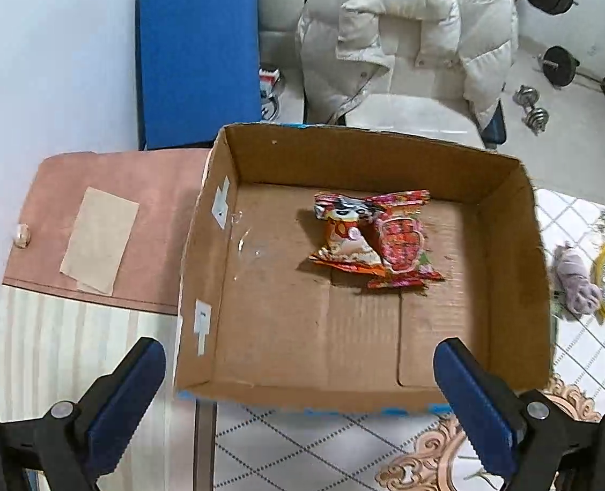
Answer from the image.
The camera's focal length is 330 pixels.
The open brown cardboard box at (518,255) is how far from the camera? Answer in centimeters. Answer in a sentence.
The distance from the camera to the open brown cardboard box at (518,255) comes out to 31.0 centimetres.
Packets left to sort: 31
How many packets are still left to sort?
31 packets
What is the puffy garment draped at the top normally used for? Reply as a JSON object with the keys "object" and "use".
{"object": "puffy jacket", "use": "keeping a person warm in cold weather"}
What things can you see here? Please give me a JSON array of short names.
["cardboard box", "snack packets", "puffy white jacket", "chair", "blue panel", "dumbbells", "gripper fingers"]
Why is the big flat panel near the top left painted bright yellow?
It's blue, not yellow.
